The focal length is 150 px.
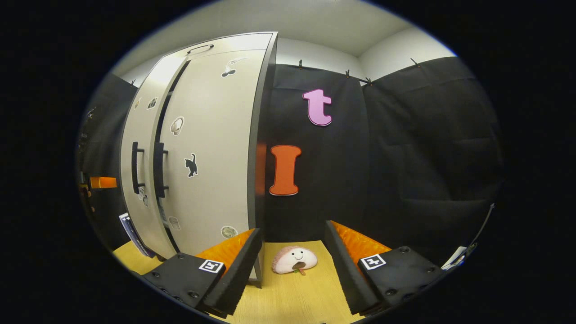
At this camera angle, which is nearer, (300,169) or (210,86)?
(210,86)

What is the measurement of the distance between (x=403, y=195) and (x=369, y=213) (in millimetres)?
281

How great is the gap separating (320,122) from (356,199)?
0.616 meters

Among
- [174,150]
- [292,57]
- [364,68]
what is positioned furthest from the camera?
[364,68]

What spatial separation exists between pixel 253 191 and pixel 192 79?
1.310 feet

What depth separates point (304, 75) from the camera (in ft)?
2.968

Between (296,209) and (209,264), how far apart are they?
0.789 metres

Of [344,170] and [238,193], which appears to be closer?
[238,193]

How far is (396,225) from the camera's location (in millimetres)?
616

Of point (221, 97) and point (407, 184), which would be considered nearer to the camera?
point (221, 97)

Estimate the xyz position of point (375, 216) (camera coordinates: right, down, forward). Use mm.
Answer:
(574, 381, 766)

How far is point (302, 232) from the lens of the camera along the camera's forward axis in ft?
2.672

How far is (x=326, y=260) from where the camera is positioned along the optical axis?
0.583m

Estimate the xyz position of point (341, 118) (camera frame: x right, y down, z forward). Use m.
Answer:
(0.360, -0.368, 0.880)

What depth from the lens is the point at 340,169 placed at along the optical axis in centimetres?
85.1

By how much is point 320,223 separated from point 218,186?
2.418ft

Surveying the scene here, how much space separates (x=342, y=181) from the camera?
0.848 metres

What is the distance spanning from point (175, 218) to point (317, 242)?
2.634 feet

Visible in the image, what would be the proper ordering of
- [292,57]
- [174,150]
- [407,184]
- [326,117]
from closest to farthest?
1. [174,150]
2. [407,184]
3. [326,117]
4. [292,57]

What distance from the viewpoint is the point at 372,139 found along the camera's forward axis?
86.5 cm

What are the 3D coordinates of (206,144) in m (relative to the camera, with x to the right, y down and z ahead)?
(-0.189, -0.055, 0.288)

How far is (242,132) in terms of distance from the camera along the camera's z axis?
307mm

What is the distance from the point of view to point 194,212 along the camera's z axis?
11.25 inches
